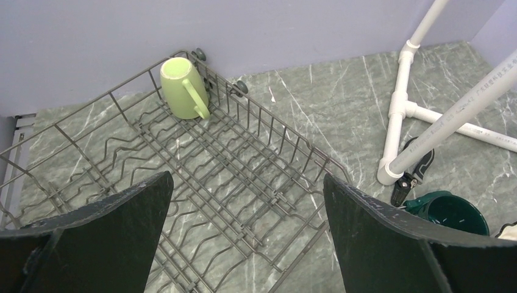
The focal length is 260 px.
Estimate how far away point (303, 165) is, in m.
0.515
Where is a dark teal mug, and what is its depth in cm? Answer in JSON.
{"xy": [451, 211], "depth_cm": 42.2}
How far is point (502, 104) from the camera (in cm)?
62.2
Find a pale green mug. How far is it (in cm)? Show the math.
Position in the image: (182, 89)
Endpoints: (172, 58), (193, 118)
Apparent span = √((193 - 172)² + (118 - 58)²) = 64 px
Actual span ≈ 12.2 cm
Depth = focal length × actual span / apparent span = 260 × 12.2 / 64 = 49.6 cm
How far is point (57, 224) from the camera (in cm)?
7.6
